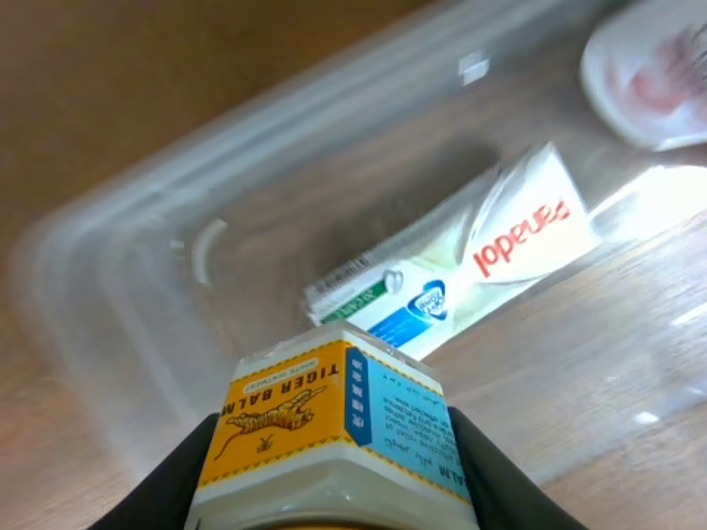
what's the real distance the surface at (28, 499) to the surface at (414, 83)

~28.5 centimeters

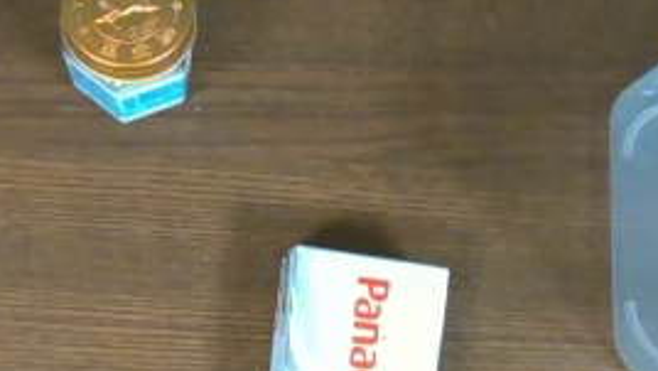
what's the real distance the surface at (214, 369) to the surface at (268, 242)

~4.7 centimeters

